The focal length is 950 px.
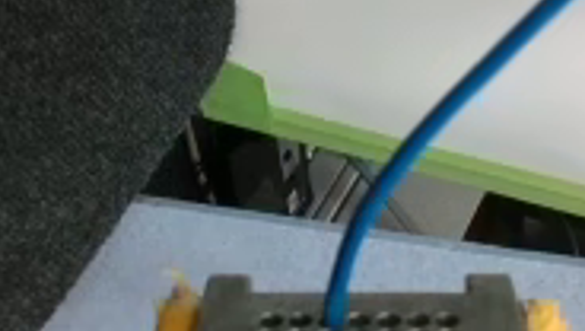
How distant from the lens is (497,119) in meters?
0.47

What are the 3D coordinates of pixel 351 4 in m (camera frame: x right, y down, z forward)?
(0.029, -0.079, 0.476)

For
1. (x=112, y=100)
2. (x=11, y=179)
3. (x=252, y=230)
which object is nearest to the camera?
(x=11, y=179)

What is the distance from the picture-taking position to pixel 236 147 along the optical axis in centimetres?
96.8

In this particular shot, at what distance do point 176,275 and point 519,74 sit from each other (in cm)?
24.6

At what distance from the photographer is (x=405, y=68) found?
482mm

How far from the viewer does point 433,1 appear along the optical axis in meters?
0.44

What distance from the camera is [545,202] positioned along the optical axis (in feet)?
1.63

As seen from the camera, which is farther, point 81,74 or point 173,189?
point 173,189

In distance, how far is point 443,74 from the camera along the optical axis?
469 millimetres

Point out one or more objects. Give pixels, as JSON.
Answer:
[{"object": "blue cable", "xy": [538, 17]}]

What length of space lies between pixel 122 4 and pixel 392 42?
0.433 ft

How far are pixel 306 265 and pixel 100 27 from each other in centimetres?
17.2

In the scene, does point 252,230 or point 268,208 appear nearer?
point 252,230

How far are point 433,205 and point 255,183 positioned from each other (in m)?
0.28

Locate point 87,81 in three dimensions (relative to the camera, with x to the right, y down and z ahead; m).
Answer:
(-0.094, -0.038, 0.446)

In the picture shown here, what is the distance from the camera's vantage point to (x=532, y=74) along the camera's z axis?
43.5 centimetres

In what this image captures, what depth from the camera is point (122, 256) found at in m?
0.58
